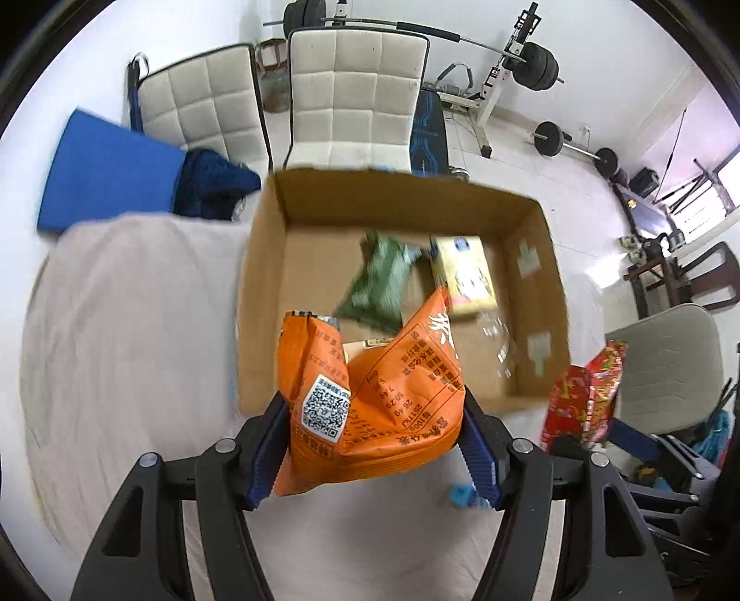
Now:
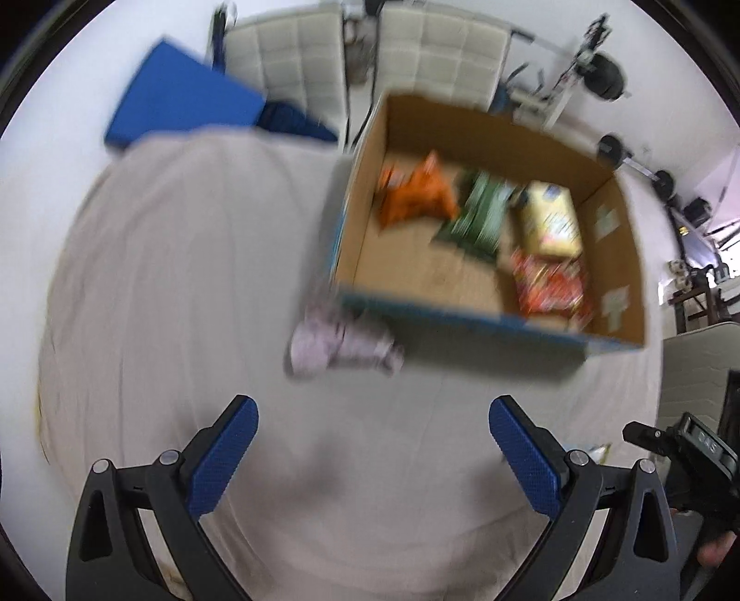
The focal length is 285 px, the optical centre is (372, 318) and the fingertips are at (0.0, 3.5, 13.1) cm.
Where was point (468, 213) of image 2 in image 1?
[368, 284]
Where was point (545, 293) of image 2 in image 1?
[457, 354]
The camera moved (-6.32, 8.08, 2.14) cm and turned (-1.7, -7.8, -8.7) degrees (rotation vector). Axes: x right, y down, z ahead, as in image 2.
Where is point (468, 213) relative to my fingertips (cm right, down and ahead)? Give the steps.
In image 1: (368, 284)
Lens distortion: too large to triangulate
Estimated depth: about 30.4 cm
Right of the camera: about 11.3 cm
Down from the camera: about -12.3 cm
From the fingertips = (right, down, depth) - fingertips = (11.3, -12.3, 30.4) - (0.0, 3.5, 13.1) = (11.3, -15.8, 17.3) cm
Would the fingertips close on that exact spot? no
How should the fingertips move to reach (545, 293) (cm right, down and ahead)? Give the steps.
In image 1: (457, 354)
Lens distortion: too large to triangulate
Estimated depth: about 28.3 cm
Right of the camera: about 19.9 cm
Down from the camera: about -2.9 cm
From the fingertips = (right, down, depth) - fingertips = (19.9, -2.9, 28.3) - (0.0, 3.5, 13.1) = (19.9, -6.4, 15.2) cm
Would the fingertips close on that exact spot? no
